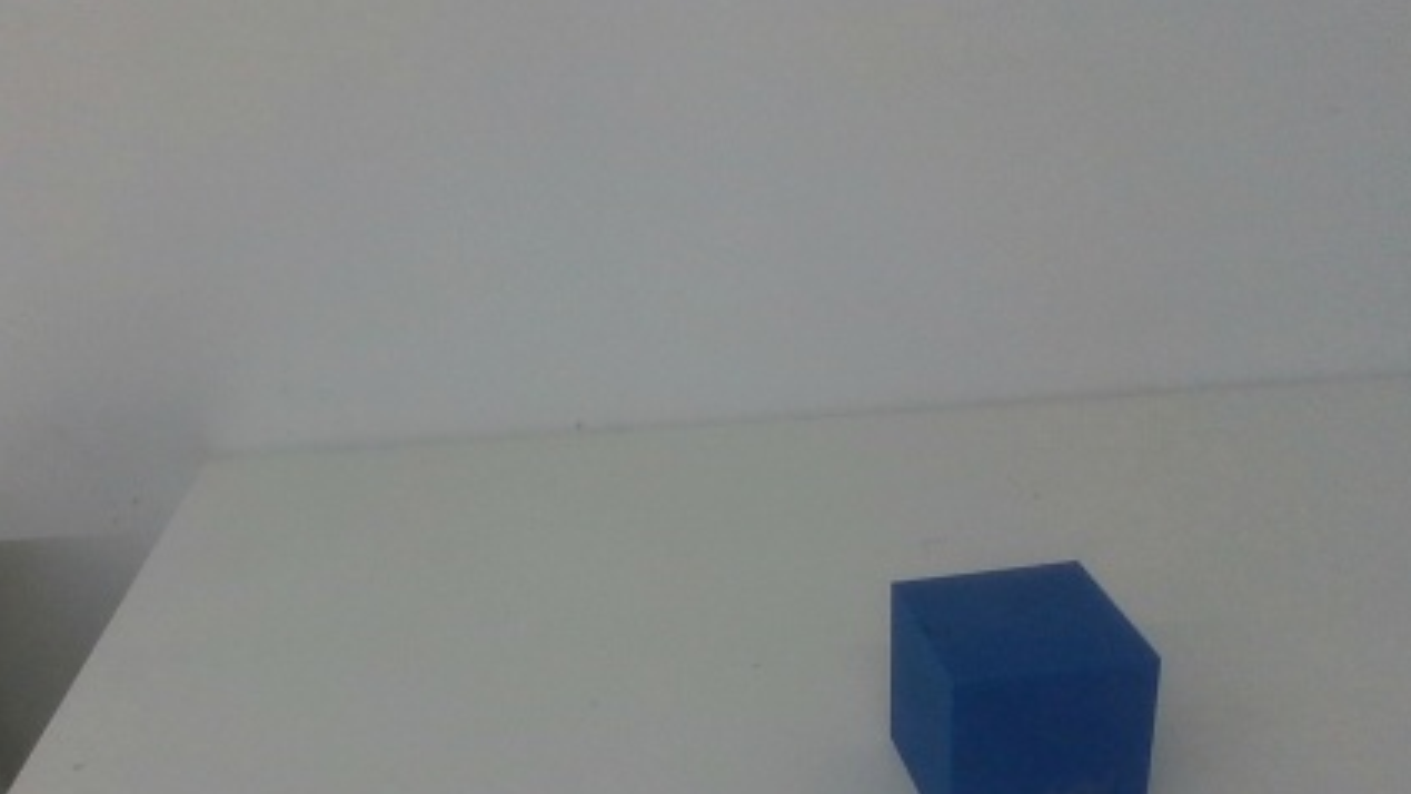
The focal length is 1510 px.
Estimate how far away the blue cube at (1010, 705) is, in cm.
38.9
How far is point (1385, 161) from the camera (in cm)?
57.6
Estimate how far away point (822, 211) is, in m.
0.60
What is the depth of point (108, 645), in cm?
53.3
